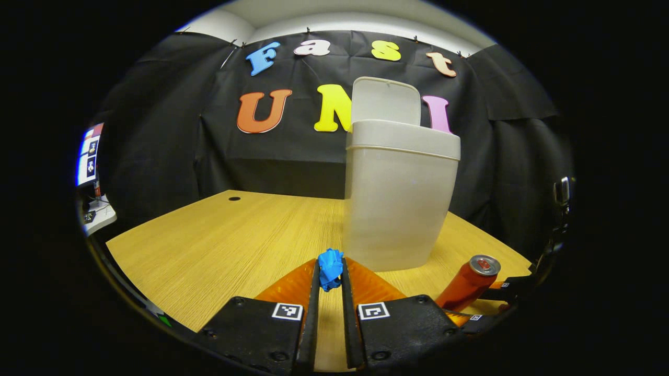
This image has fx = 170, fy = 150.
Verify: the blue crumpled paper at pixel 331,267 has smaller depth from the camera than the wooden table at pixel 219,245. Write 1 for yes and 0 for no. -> 1
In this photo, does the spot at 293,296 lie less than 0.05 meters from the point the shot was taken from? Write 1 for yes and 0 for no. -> 0
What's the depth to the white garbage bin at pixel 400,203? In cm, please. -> Around 22.1 centimeters.
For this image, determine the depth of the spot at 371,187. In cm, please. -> Around 21.7 centimeters.
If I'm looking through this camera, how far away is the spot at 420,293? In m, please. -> Around 0.191 meters.
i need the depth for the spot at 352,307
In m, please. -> Around 0.069 meters.
